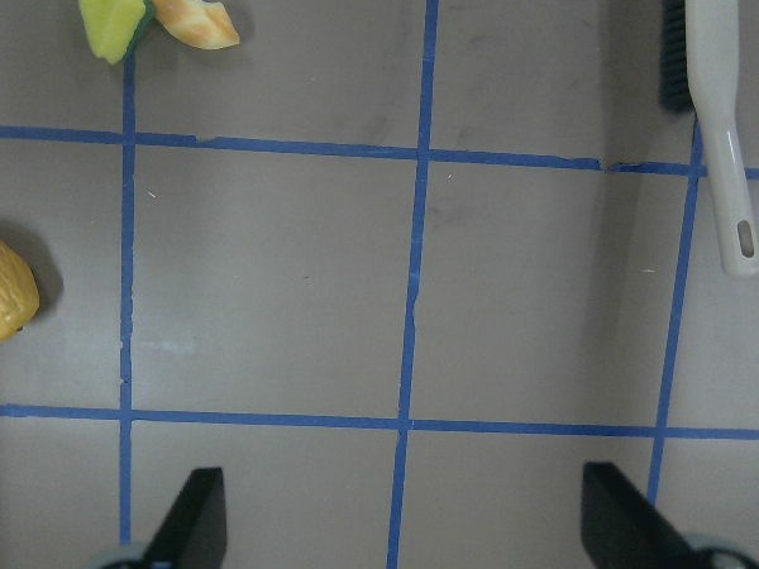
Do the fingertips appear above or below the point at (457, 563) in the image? Above.
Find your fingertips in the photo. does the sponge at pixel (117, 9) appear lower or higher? Higher.
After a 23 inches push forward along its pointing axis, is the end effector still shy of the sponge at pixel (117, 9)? No.
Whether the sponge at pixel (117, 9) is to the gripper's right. No.
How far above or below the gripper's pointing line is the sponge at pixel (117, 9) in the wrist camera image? Up by 8.8 inches.
